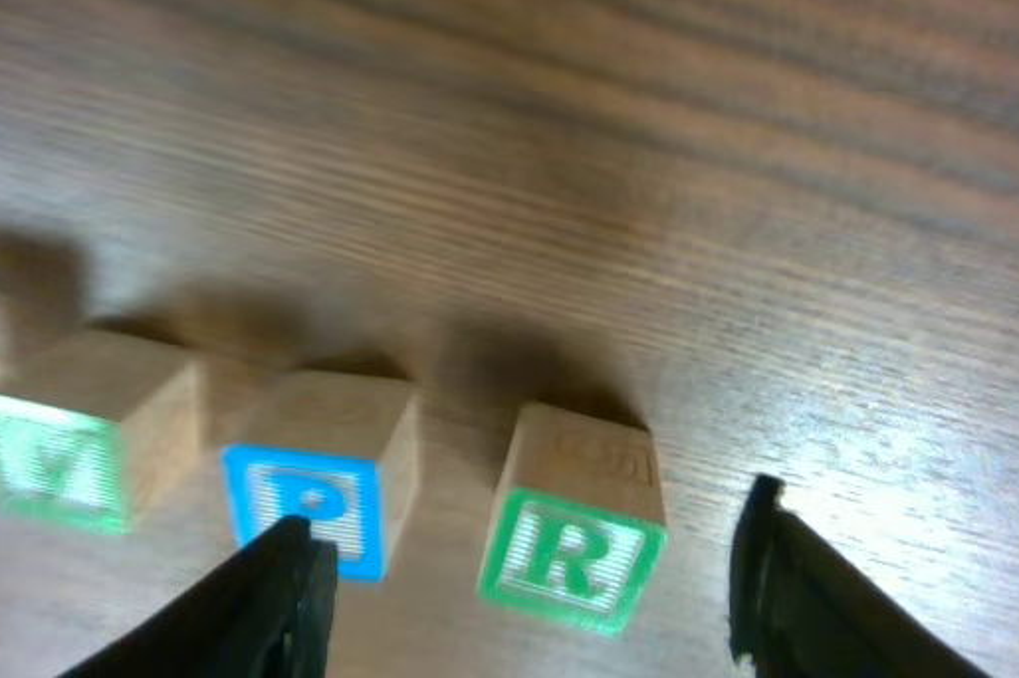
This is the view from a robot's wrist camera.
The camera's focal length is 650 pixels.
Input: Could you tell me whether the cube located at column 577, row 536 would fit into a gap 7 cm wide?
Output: Yes.
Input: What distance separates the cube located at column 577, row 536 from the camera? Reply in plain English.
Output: 11.8 cm or so.
